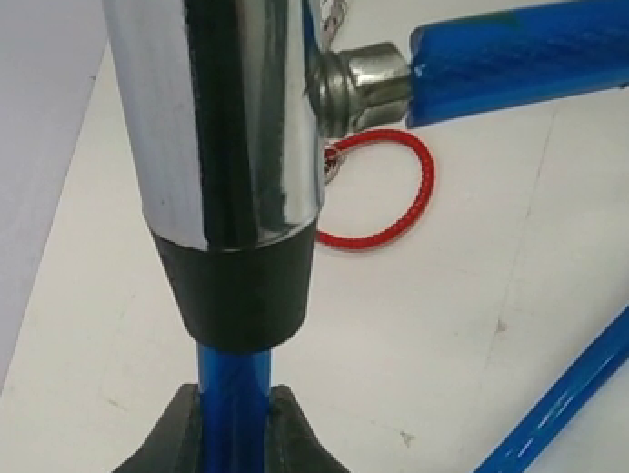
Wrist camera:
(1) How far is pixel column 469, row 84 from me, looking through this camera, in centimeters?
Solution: 9.2 cm
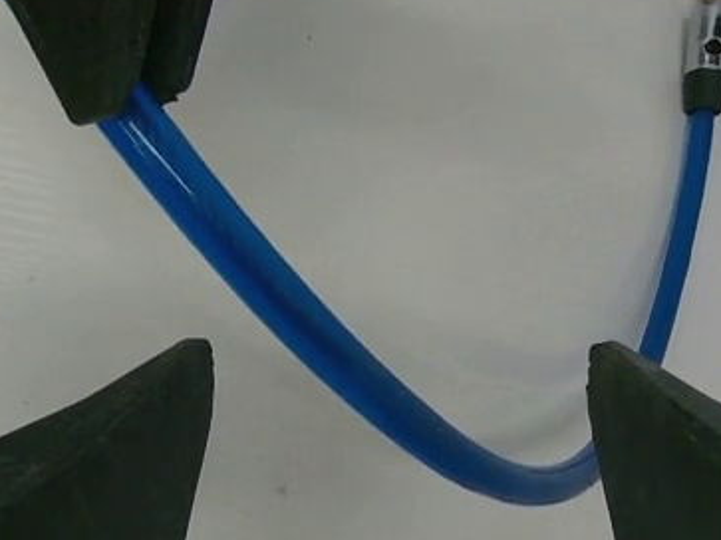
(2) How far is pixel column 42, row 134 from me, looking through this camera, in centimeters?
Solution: 30.0 cm
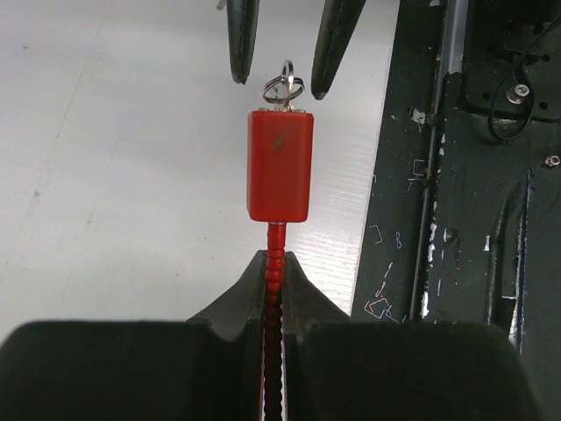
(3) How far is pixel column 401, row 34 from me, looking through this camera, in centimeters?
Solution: 28.9 cm
